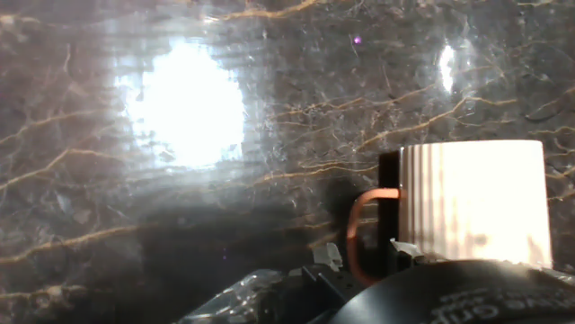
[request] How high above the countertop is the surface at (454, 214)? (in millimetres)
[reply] 64 mm
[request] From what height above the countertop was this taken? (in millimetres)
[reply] 249 mm
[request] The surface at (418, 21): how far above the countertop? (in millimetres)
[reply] 0 mm
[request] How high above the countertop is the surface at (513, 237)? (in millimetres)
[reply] 74 mm
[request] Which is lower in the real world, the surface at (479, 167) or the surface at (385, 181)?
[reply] the surface at (385, 181)
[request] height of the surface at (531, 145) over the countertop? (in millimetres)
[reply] 69 mm
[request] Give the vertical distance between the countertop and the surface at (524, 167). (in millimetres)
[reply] 71 mm
